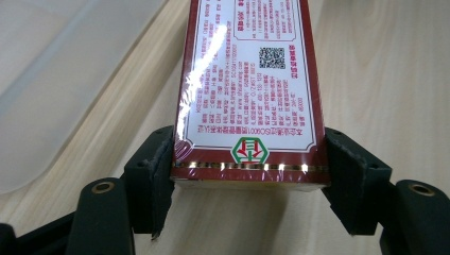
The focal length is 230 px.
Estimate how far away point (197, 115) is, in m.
0.081
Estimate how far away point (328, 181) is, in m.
0.075
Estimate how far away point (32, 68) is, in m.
0.138
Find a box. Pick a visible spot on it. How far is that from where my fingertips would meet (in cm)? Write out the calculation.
Where the fingertips would meet: pixel (244, 142), depth ≈ 11.4 cm
Box: pixel (248, 135), depth ≈ 7.8 cm
Forward = object depth - fingertip depth = 7.8 - 11.4 = -3.6 cm
Right of the fingertips ≈ -0.2 cm
Down from the fingertips ≈ -0.5 cm
Total distance = √(forward² + right² + down²) = √((-3.6)² + (-0.2)² + (-0.5)²) = 3.6 cm
